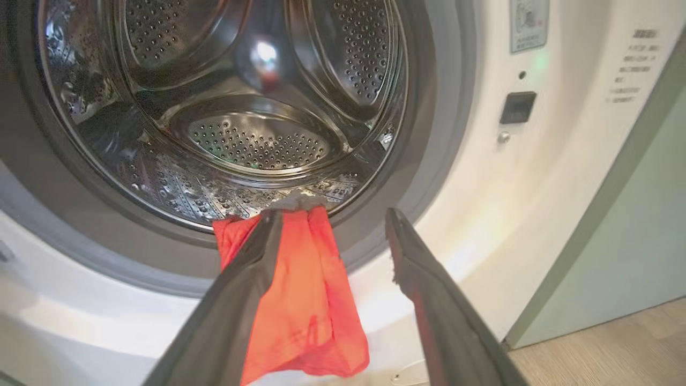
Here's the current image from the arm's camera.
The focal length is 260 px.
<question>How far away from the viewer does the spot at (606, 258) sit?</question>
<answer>29.9 centimetres</answer>
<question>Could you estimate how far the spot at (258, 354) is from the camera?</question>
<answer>22.4 centimetres</answer>
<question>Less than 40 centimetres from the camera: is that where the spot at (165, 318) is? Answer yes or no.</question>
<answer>yes</answer>
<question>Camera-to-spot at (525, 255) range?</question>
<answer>25.5 centimetres</answer>
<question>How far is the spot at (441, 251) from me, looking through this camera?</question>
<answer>25.6 centimetres</answer>
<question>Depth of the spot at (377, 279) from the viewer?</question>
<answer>27.2 centimetres</answer>
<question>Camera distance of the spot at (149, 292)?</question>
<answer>23.4 centimetres</answer>
